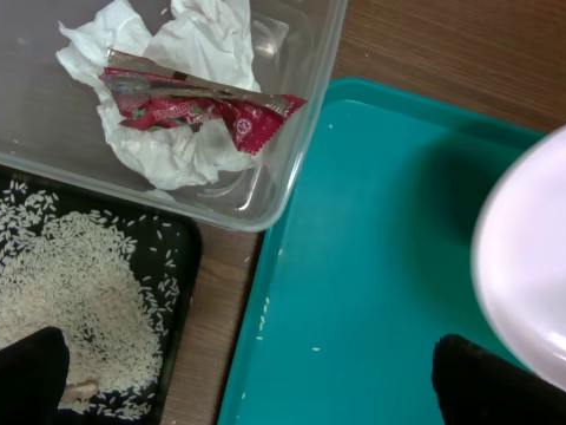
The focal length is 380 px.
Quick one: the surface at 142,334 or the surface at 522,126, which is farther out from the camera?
The surface at 522,126
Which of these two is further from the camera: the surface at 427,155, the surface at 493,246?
The surface at 427,155
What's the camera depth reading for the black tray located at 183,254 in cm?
About 30.6 cm
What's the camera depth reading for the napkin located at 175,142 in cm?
About 28.2 cm
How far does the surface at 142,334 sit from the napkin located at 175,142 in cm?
About 15.5 cm
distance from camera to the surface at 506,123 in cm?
About 34.9 cm
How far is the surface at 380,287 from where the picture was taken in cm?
About 33.8 cm
